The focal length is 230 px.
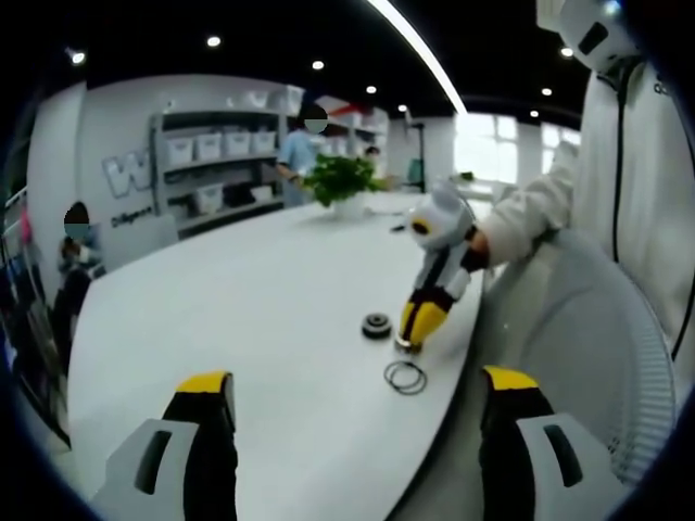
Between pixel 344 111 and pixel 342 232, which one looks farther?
pixel 344 111

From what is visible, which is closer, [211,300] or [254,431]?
[254,431]

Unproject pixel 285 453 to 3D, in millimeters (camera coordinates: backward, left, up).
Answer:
(-159, 64, -177)

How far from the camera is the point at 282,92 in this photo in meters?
2.148

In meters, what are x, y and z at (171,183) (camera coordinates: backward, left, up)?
(-1.840, 2.003, 0.906)

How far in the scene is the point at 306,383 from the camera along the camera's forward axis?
24.4 cm

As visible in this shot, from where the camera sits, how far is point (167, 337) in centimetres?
29.8

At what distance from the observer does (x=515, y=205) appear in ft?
0.926

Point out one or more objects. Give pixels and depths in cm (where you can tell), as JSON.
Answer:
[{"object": "wheel", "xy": [376, 326], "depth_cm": 31.8}, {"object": "rings", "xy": [405, 378]}]

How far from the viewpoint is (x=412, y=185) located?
2.096m

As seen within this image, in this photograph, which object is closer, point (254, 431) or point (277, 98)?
point (254, 431)

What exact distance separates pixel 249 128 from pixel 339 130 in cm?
161.2

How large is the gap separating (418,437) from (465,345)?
0.158 meters

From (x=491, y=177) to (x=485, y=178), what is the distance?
126mm

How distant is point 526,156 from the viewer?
3342 mm

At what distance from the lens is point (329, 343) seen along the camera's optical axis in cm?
31.1

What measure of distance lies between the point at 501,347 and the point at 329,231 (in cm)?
70.7

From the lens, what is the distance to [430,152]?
448.9 centimetres
